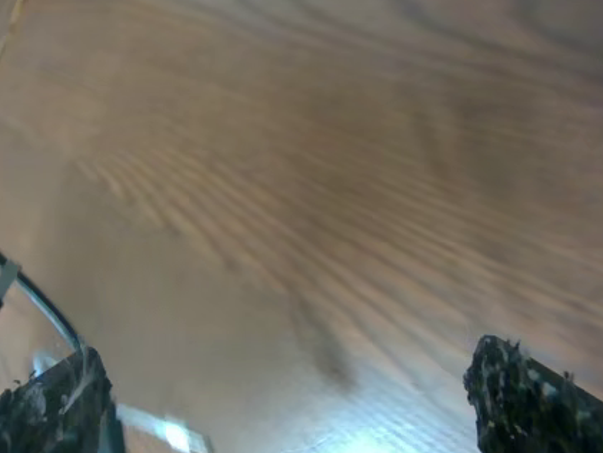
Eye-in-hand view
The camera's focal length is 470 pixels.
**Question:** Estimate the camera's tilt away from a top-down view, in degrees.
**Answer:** 35

